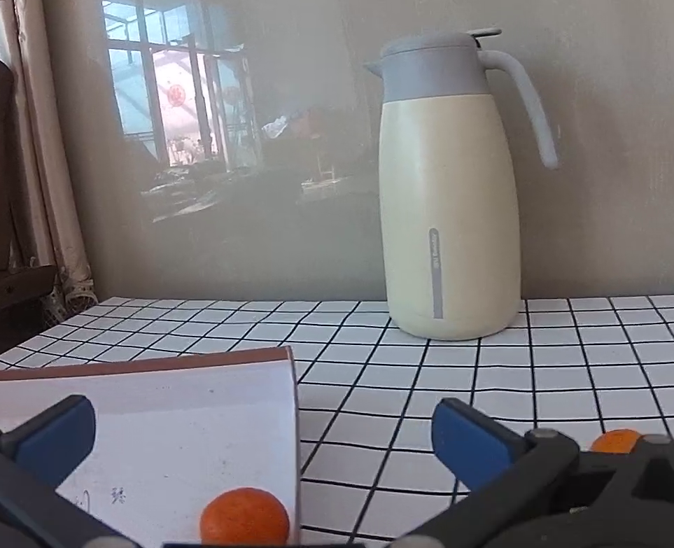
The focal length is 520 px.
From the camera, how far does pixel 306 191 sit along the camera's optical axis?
2.049ft

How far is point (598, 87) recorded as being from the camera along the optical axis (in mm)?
486

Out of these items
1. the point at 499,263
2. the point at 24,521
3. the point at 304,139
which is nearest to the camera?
the point at 24,521

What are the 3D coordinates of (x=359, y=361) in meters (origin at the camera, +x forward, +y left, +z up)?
(0.452, -0.020, -0.076)

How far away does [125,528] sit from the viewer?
0.252 meters

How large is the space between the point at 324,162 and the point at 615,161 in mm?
336

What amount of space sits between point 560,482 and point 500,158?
0.401 m

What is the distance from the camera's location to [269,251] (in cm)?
66.0

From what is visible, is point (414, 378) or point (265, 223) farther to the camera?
point (265, 223)

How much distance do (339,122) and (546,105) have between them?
23.8 centimetres

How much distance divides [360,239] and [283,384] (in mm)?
276

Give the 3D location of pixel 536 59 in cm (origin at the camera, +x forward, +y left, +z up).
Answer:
(50.0, -22.0, 22.8)

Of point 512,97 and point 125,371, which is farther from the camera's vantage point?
point 512,97

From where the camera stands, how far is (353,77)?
0.570m

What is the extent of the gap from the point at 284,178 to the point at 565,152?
13.09 inches

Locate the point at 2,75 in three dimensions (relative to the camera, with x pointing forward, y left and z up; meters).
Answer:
(0.631, 0.495, 0.306)

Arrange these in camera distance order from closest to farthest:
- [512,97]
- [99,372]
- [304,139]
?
[99,372]
[512,97]
[304,139]

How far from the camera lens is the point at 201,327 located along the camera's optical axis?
22.47 inches

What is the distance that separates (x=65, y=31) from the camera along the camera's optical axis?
0.669 meters

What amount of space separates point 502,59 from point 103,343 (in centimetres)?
50.7

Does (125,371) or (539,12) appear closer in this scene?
(125,371)

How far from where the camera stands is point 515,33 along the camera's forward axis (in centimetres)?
50.0

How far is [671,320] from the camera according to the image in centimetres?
43.4
